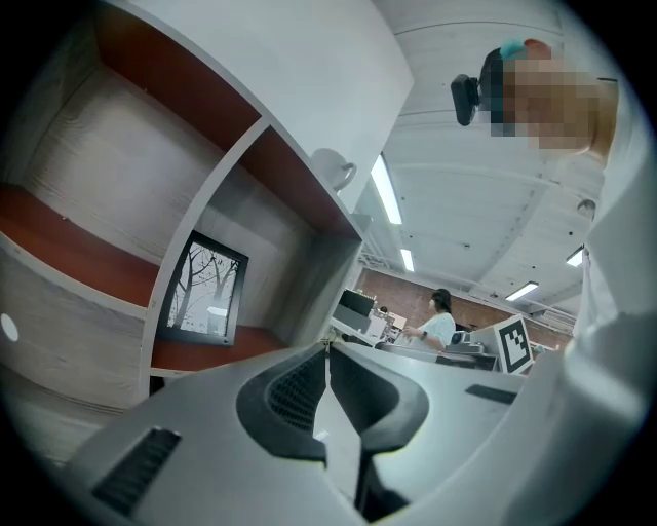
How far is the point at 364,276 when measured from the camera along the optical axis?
5404mm

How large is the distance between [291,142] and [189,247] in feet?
0.646

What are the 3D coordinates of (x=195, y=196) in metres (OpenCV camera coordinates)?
(-0.111, -0.055, 0.099)

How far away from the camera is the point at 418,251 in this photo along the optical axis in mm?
3582

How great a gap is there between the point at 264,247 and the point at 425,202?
8.573 feet

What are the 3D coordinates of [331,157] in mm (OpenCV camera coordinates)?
(3, -189, 247)

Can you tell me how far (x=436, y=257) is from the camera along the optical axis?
3.382 m

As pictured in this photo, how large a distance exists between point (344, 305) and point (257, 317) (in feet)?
7.577

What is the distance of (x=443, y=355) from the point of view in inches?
4.80

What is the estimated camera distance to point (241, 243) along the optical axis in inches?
10.24

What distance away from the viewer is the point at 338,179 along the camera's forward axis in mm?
244

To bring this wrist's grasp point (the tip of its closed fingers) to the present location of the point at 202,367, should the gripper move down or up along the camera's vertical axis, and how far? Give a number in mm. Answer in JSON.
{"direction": "down", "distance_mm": 63}

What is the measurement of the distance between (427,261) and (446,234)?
146.8 centimetres

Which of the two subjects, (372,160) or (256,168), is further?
(372,160)

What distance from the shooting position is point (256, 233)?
277 millimetres

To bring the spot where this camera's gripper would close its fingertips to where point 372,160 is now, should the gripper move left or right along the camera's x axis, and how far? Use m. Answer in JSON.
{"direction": "right", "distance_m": 0.155}

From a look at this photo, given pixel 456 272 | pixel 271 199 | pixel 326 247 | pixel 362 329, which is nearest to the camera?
pixel 271 199

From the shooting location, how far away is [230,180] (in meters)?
0.215

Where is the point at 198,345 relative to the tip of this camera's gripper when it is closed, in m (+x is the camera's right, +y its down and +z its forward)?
(-0.180, 0.055, 0.044)

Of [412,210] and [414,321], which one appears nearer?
[412,210]

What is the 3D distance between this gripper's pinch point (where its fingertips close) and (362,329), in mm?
2303

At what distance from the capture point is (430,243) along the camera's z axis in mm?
3032

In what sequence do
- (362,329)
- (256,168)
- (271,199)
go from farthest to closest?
(362,329), (271,199), (256,168)

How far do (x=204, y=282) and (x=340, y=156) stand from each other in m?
0.308

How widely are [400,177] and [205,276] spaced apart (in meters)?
2.437

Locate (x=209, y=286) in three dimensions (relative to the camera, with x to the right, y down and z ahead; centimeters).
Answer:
(-17.8, 3.4, 19.8)
